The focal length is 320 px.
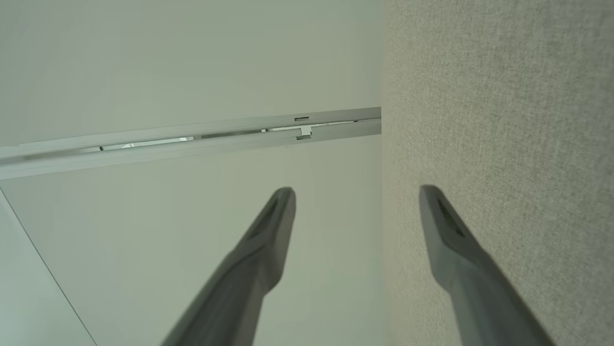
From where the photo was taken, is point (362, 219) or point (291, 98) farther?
point (362, 219)

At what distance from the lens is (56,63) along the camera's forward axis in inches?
22.36

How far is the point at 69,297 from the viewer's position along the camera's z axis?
0.714 m

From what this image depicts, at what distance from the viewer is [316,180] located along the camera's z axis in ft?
2.269

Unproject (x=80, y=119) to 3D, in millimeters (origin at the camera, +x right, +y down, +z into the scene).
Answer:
(-397, -95, 602)

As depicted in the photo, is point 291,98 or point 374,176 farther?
point 374,176

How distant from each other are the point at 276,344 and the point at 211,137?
0.640 meters

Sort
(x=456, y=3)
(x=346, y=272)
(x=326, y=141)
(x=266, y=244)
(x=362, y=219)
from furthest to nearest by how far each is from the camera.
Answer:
(x=346, y=272)
(x=362, y=219)
(x=326, y=141)
(x=456, y=3)
(x=266, y=244)

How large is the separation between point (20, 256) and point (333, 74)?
0.712m

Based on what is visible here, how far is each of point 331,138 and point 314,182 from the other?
0.104 meters

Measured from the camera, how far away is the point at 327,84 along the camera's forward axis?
60.5 centimetres

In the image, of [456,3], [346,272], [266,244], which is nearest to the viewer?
[266,244]

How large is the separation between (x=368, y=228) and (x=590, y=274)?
0.682m

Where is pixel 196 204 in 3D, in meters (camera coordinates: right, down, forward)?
(-0.217, 0.063, 0.669)

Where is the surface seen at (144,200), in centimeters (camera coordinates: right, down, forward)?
(-31.4, 5.4, 66.1)

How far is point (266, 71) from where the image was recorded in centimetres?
57.2

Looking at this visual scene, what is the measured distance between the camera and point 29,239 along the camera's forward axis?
683 mm

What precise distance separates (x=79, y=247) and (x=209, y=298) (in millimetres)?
774

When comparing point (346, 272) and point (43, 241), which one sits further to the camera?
point (346, 272)

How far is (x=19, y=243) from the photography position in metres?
0.675

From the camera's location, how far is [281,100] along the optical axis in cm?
60.5

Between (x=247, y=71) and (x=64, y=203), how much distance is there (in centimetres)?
44.4

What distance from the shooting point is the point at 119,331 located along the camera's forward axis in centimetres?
75.7
